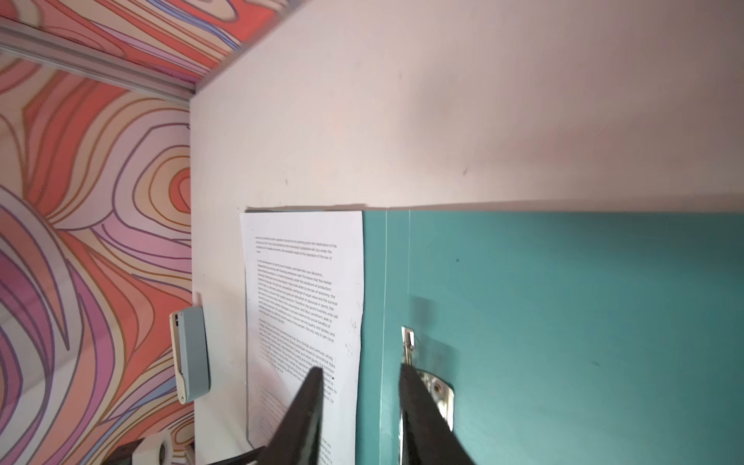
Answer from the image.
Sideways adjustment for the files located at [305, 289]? Measured left/right from the fingertips, the files located at [305, 289] sits 2.0 inches to the left.
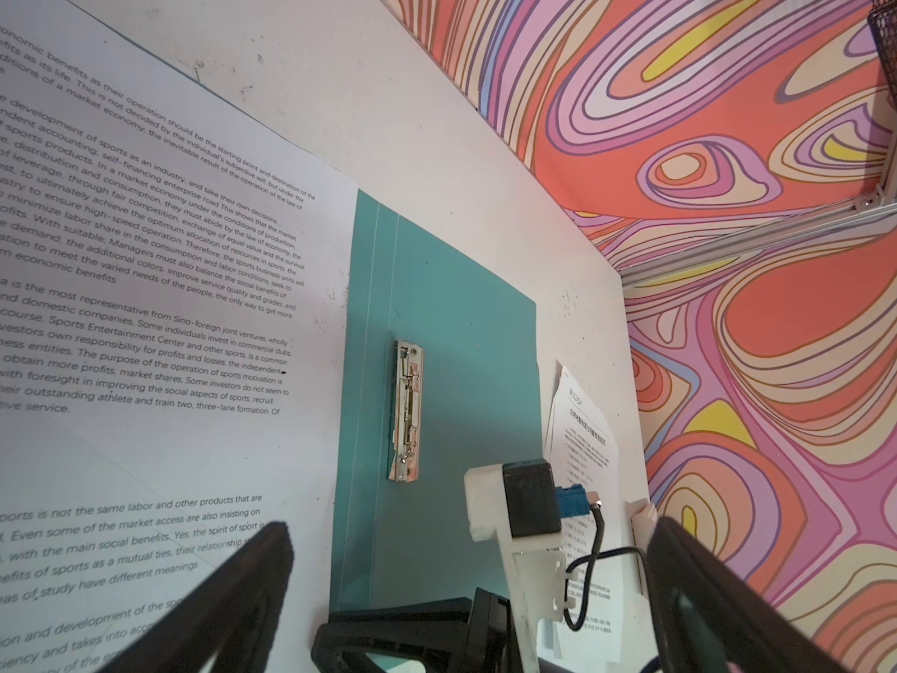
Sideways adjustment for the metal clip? Measured left/right from the fingertips, the metal clip sits 1.6 inches to the left.
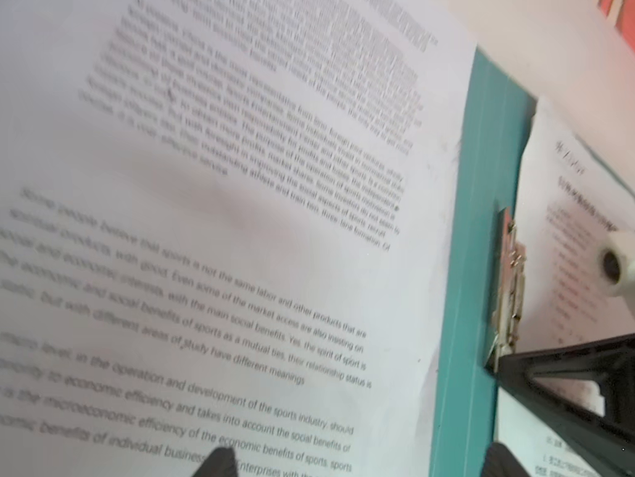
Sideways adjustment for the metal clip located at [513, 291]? Measured left/right from the fingertips, the metal clip located at [513, 291] sits 4.0 inches to the right.
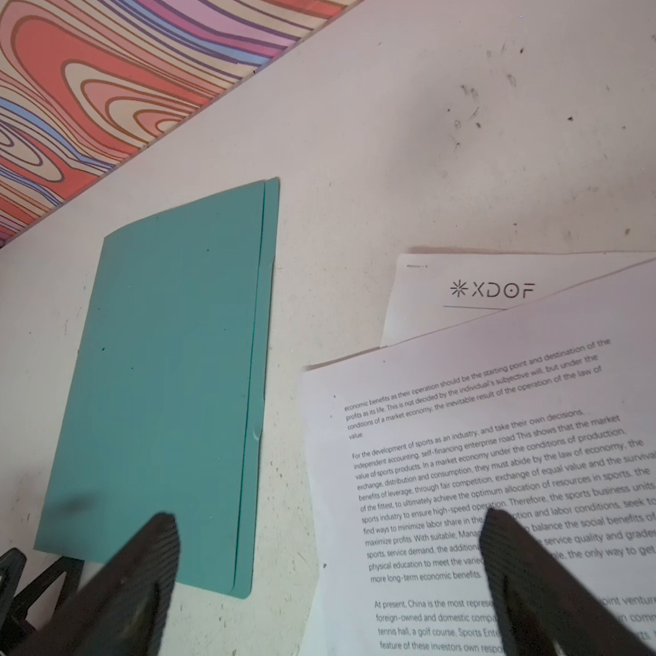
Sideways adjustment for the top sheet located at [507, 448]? Measured left/right from the fingertips, the top sheet located at [507, 448] sits 3.8 inches to the right.
